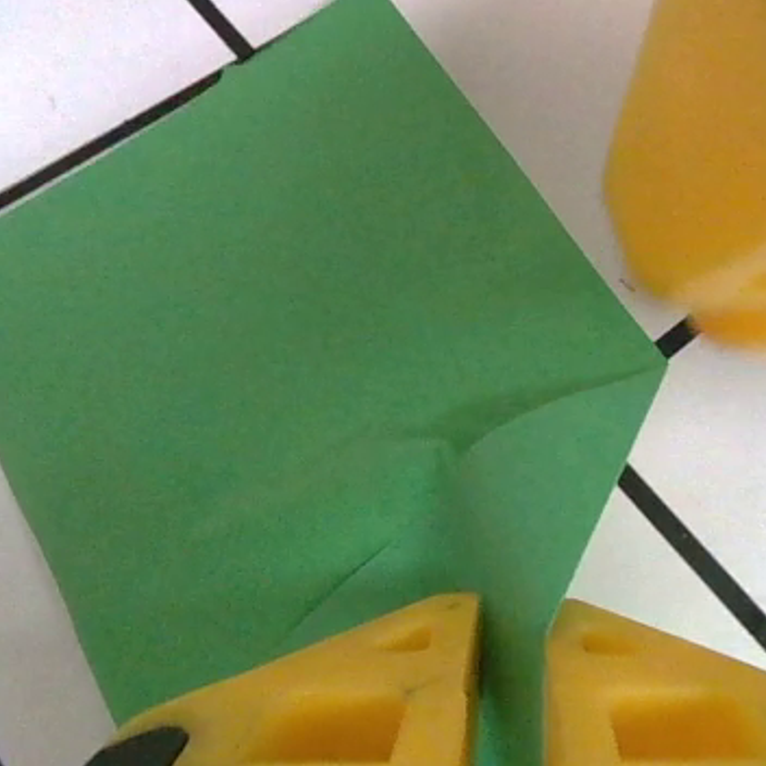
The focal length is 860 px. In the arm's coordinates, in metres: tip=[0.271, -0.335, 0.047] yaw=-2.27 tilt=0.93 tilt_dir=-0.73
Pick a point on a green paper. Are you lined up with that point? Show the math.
Green paper: pixel (305, 377)
Where the gripper would land if lowered straight down: (492, 672)
Offset right in the image ≈ -0.033 m
Offset up in the image ≈ 0.047 m
Image right, in the arm's axes = (cos(yaw), sin(yaw)) = (cos(-2.27), sin(-2.27)) = (-0.644, -0.765)
Image up, in the arm's axes = (-sin(yaw), cos(yaw)) = (0.765, -0.644)
Move = offset right × image right + offset up × image up = -0.033 × (-0.644, -0.765) + 0.047 × (0.765, -0.644) = (0.057, -0.005) m
Goal = tip + move = (0.271, -0.335) + (0.057, -0.005) = (0.328, -0.340) m
Length of the move = √(0.057² + (-0.005)²) = 0.057 m
Lined up (within 0.02 m)? 0.057 ≥ 0.02, so no
